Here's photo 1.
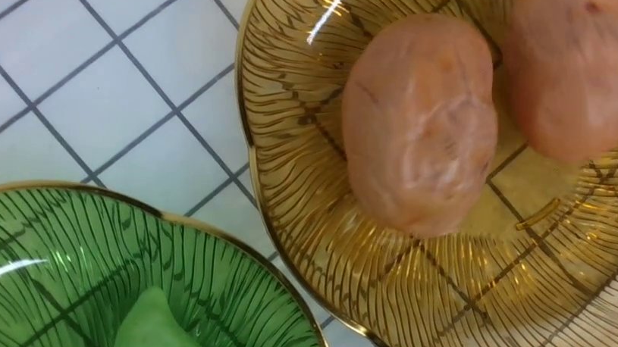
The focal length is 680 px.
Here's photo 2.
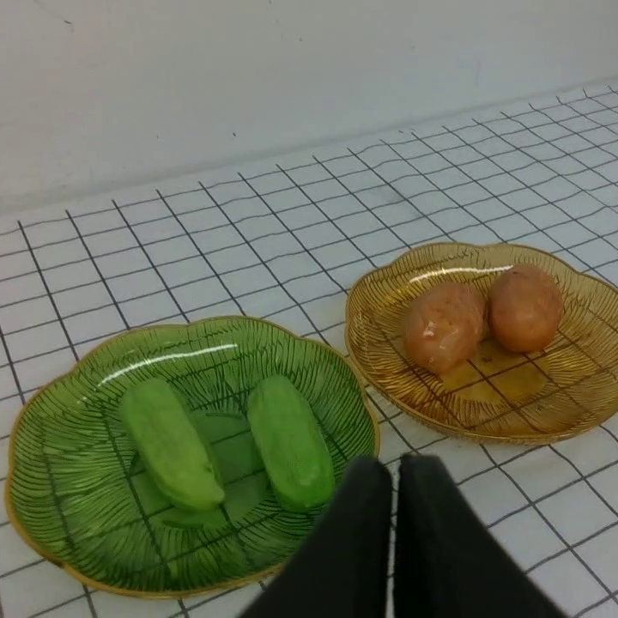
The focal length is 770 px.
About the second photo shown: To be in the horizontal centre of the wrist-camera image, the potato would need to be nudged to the left.
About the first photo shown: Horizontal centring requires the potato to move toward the left.
